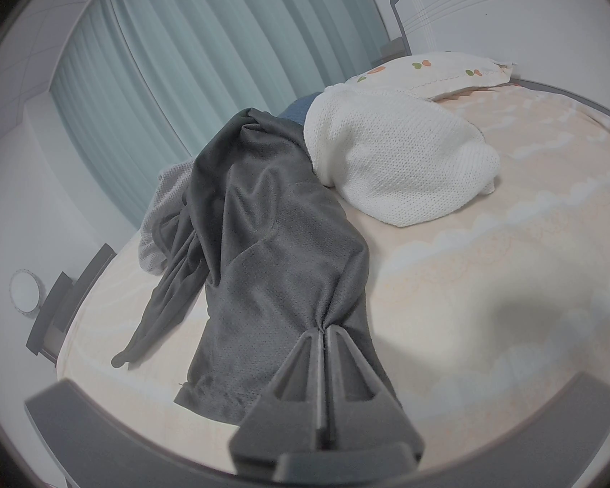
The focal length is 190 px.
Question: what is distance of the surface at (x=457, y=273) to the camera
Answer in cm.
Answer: Approx. 7.9 cm.

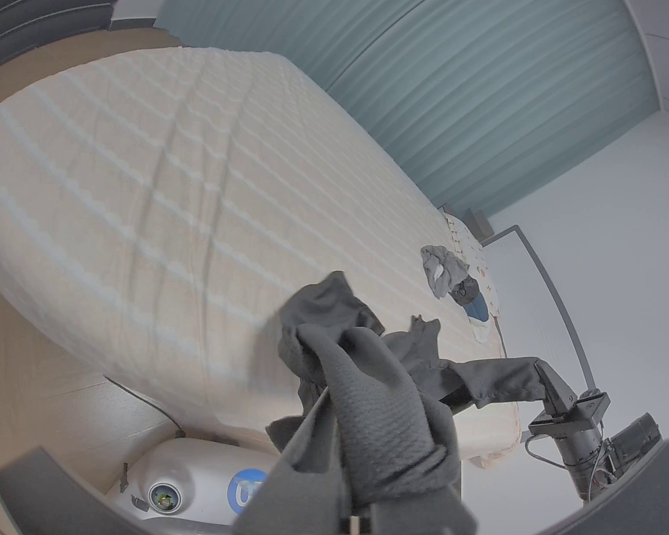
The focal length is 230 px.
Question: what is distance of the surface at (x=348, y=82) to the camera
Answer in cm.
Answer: Approx. 126.6 cm.

